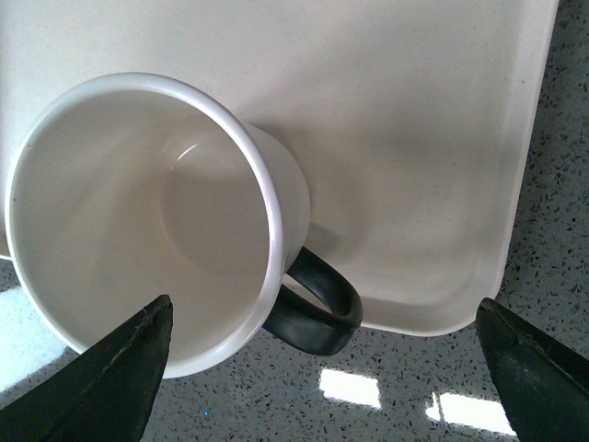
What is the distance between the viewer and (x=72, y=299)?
0.416ft

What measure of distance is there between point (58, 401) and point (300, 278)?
0.375 ft

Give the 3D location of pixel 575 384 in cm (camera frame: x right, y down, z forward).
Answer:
(5.3, 3.0, 6.9)

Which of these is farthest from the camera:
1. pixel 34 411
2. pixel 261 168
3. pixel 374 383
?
pixel 374 383

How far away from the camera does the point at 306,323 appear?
0.120 meters

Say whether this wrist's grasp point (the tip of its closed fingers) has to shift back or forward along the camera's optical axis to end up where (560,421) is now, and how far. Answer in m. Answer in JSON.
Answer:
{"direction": "back", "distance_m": 0.028}

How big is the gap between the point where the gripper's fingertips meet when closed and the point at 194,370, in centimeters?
4.6

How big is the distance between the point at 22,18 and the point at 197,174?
13.7 centimetres

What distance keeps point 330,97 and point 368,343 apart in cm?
12.8

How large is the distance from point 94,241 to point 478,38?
188 millimetres

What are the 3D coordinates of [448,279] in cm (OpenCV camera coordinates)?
(7.6, 2.7, 18.0)

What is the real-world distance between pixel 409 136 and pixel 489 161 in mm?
38

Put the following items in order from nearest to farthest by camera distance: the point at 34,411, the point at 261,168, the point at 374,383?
the point at 34,411 → the point at 261,168 → the point at 374,383

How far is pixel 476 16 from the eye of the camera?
0.539 ft

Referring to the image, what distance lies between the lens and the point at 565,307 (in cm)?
17.3

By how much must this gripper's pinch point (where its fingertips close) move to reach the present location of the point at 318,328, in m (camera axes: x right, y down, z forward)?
(0.000, 0.011, 0.020)

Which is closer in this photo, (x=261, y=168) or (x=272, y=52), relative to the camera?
(x=261, y=168)

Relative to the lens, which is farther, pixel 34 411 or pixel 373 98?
pixel 373 98

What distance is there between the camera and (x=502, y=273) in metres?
0.163

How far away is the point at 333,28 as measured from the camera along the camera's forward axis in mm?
176

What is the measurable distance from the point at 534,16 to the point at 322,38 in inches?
3.63

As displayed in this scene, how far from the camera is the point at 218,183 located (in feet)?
0.640

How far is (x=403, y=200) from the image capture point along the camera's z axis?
18.0cm

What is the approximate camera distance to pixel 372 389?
19.5 cm

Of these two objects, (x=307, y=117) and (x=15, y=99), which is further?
(x=15, y=99)

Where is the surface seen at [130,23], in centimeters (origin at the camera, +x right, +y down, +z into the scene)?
(-8.8, -10.9, 19.5)

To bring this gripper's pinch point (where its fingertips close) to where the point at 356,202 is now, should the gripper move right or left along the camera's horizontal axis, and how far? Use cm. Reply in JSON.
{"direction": "right", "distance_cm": 2.3}
